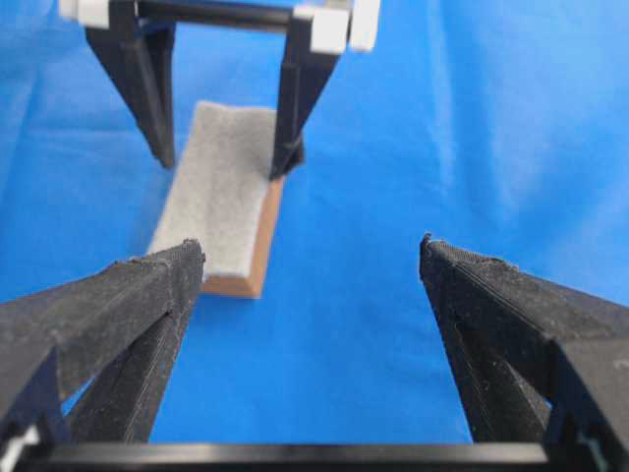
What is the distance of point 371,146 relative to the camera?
0.38m

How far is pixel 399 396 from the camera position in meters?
0.31

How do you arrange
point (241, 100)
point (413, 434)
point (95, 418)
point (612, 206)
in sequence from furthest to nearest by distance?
1. point (241, 100)
2. point (612, 206)
3. point (413, 434)
4. point (95, 418)

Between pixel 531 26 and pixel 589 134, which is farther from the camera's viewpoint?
pixel 531 26

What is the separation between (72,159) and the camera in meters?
0.38

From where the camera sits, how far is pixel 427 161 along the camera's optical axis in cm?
37.6

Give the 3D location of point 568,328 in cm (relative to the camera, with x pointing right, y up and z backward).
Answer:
(4.1, -1.5, -9.6)

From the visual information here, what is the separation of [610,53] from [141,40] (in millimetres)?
314

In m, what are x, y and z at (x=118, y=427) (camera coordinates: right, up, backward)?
(-0.037, -0.039, -0.124)

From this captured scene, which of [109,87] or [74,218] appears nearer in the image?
[74,218]

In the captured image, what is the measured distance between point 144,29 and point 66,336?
0.642ft

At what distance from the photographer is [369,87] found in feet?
1.32

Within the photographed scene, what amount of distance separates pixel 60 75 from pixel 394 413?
0.985 ft

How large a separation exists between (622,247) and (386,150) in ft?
0.47

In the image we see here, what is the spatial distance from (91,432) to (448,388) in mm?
220

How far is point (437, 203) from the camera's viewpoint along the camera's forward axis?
36.2 centimetres

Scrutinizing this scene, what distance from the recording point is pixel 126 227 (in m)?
0.36

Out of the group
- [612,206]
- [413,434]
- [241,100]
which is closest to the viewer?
[413,434]

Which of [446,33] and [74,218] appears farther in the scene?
[446,33]

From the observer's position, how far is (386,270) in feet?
1.12

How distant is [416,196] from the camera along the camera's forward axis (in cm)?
36.5

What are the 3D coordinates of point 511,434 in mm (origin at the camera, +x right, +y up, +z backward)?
(40, -39, -121)

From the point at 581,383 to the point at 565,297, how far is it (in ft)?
0.09
